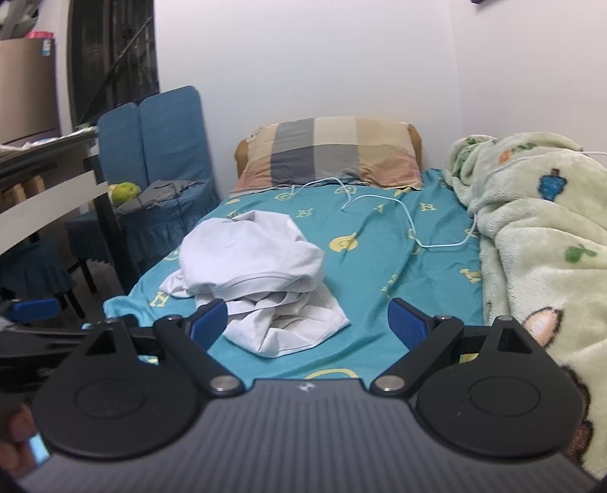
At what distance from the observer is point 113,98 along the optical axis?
4.410ft

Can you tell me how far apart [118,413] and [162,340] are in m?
0.04

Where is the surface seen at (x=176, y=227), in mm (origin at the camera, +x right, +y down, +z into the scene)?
(-551, -35, 1089)

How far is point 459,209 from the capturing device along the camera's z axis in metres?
0.69

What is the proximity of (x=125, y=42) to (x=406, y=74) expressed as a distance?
5.592ft

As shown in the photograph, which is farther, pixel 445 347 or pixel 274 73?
pixel 274 73

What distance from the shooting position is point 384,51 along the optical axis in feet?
3.66

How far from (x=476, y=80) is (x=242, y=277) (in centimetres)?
129.5

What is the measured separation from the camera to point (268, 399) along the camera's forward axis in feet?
0.17

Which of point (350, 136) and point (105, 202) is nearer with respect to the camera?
point (105, 202)

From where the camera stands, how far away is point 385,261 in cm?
50.4

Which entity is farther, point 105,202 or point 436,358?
point 105,202

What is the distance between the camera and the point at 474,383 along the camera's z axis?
5.0 centimetres

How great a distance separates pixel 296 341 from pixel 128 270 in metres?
0.83

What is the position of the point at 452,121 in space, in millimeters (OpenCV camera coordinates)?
(732, -585, 1219)

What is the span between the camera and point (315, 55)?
3.779 feet

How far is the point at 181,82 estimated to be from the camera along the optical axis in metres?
1.24
